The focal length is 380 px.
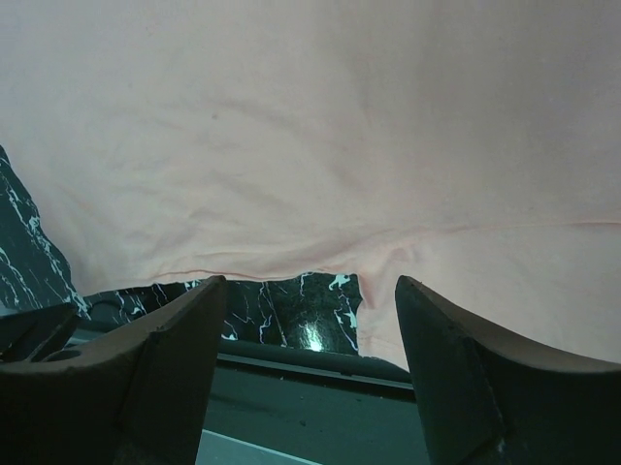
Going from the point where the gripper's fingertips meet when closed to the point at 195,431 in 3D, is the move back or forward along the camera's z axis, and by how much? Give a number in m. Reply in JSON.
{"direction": "back", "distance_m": 0.036}

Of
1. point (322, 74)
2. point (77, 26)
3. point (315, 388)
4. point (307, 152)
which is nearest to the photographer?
point (322, 74)

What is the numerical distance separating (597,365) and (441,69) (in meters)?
0.182

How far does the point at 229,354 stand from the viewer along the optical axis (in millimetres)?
419

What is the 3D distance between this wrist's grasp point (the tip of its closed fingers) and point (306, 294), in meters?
0.182

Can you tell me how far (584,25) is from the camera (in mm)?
171

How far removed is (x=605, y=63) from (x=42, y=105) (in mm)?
453

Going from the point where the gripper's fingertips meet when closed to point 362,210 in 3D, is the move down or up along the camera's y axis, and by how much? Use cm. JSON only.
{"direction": "up", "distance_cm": 3.7}

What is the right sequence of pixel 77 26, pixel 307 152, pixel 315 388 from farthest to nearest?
pixel 315 388 > pixel 77 26 > pixel 307 152

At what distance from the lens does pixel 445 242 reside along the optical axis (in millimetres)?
248

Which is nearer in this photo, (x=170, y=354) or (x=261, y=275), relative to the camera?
(x=170, y=354)

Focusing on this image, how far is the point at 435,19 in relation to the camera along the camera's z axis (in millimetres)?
196

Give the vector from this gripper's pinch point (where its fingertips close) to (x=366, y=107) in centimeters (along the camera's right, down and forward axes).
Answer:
(3.3, -9.9, 8.2)

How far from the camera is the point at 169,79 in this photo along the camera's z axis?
28.7 cm

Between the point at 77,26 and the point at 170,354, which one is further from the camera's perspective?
the point at 77,26

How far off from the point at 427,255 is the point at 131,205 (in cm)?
28.6

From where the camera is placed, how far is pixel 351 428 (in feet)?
1.229

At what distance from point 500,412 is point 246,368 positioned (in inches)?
14.96

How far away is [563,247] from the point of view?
0.714 feet

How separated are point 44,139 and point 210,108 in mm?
236

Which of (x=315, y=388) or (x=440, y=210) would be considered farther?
(x=315, y=388)

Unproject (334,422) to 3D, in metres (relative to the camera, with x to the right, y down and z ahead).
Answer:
(0.020, 0.189, 0.383)

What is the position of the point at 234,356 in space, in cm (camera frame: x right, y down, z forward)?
(-8.8, 13.1, 41.6)

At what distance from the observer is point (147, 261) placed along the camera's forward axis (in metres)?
0.402

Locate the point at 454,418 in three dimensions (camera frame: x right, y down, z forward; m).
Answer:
(0.034, 0.044, 0.091)

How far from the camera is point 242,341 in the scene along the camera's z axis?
397 mm
